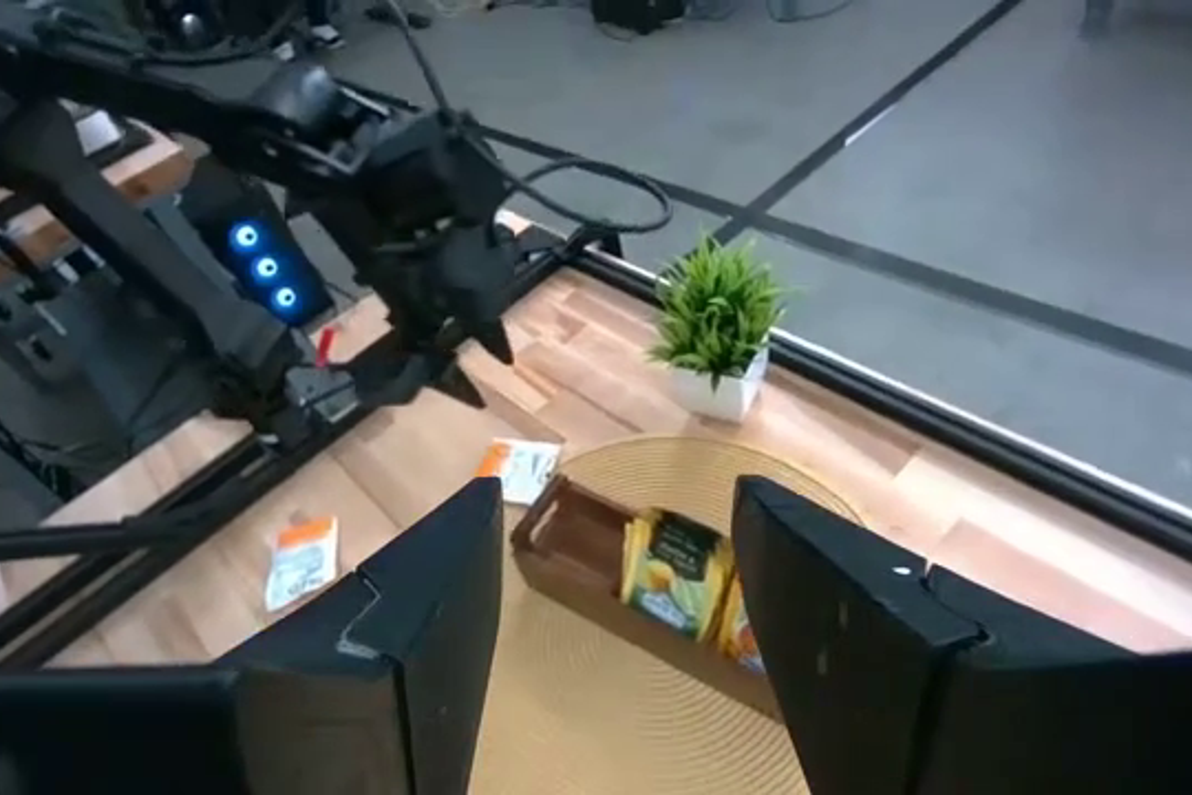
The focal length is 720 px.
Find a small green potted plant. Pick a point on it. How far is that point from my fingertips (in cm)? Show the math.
Where the fingertips would meet: pixel (633, 512), depth ≈ 10.9 cm
Small green potted plant: pixel (722, 297), depth ≈ 56.2 cm
Ahead = object depth - fingertip depth = 56.2 - 10.9 = 45.3 cm
Right of the fingertips ≈ 11.4 cm
Down from the fingertips ≈ -9.1 cm
Total distance = √(ahead² + right² + down²) = √(45.3² + 11.4² + (-9.1)²) = 47.6 cm
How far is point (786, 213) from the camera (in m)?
2.24
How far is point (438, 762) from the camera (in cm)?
7.1
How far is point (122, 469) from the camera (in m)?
0.80
